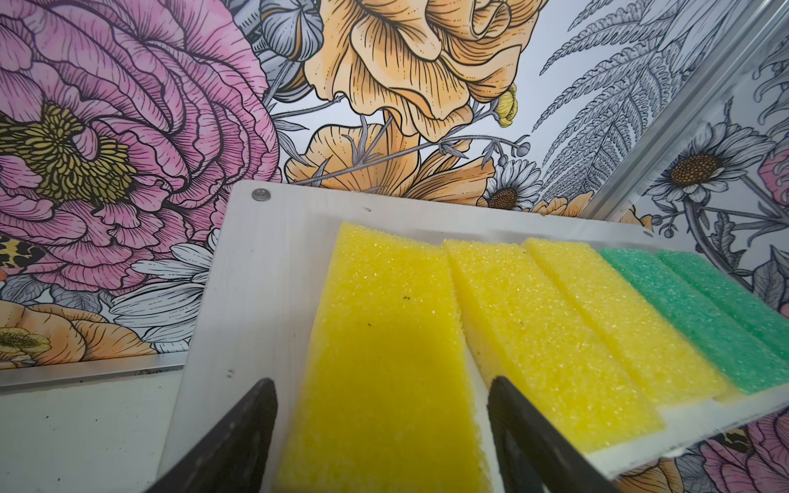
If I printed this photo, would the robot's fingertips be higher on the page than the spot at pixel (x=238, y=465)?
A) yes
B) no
A
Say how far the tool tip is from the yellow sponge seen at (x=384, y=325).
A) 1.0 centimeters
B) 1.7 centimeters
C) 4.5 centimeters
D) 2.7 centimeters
D
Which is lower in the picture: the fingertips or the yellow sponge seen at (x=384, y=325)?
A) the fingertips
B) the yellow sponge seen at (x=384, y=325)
A
